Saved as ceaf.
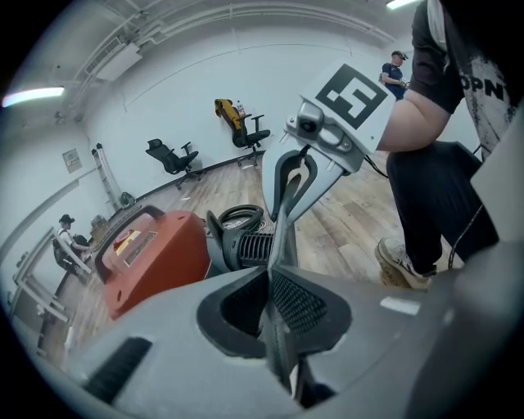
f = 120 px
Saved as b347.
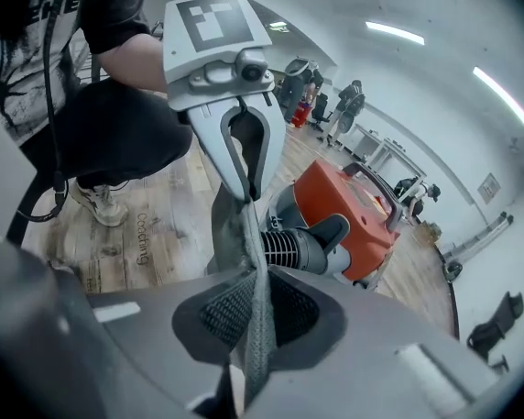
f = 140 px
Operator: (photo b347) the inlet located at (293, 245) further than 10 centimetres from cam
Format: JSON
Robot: {"answer": true}
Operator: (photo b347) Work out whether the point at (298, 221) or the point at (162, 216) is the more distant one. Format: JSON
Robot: {"answer": "point at (162, 216)"}
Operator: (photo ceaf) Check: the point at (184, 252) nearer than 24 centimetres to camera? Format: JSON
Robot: {"answer": true}
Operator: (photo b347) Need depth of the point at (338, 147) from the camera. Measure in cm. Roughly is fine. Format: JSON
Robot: {"answer_cm": 298}
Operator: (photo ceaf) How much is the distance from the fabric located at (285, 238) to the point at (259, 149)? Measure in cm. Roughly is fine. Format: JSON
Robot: {"answer_cm": 258}
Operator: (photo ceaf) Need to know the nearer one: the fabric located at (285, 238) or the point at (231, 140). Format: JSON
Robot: {"answer": "fabric located at (285, 238)"}
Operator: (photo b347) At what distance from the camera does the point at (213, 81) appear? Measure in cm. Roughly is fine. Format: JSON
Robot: {"answer_cm": 9}
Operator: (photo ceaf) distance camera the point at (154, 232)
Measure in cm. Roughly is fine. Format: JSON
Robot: {"answer_cm": 14}
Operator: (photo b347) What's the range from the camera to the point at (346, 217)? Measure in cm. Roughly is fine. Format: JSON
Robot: {"answer_cm": 15}
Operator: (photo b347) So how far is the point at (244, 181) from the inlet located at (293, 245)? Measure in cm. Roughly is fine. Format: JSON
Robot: {"answer_cm": 8}
